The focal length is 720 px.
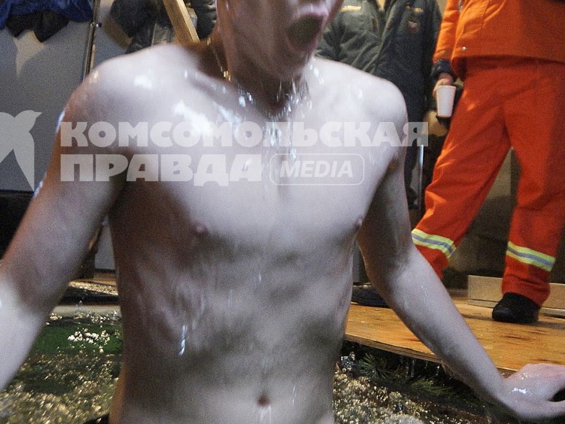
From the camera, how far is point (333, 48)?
4530 mm

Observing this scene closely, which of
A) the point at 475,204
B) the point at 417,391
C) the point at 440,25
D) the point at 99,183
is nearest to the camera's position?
the point at 99,183

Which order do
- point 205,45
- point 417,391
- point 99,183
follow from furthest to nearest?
point 417,391, point 205,45, point 99,183

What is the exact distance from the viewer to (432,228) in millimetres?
3241

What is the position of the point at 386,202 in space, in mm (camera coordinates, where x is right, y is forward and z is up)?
(191, 1378, 20)

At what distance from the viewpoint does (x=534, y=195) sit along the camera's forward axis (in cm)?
320

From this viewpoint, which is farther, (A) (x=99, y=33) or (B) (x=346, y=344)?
(A) (x=99, y=33)

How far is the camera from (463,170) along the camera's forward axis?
3.26 m

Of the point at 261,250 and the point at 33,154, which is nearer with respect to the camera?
the point at 261,250

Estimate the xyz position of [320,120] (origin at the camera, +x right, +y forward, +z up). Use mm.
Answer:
(64, 1248, 159)

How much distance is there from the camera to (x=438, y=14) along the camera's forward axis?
4.54 meters

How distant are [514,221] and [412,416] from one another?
1342mm

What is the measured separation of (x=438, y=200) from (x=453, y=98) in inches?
24.9

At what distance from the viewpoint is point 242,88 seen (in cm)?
120

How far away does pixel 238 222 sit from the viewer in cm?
113

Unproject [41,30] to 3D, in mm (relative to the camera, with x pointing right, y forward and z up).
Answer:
(-2005, 5681, 1512)

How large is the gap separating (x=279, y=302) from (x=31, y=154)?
501cm

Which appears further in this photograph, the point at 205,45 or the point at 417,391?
the point at 417,391

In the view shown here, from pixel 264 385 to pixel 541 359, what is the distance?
4.06 ft

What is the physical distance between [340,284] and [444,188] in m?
2.08

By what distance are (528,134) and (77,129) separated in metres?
2.51

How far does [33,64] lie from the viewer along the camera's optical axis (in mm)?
5763

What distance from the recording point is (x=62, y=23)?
224 inches
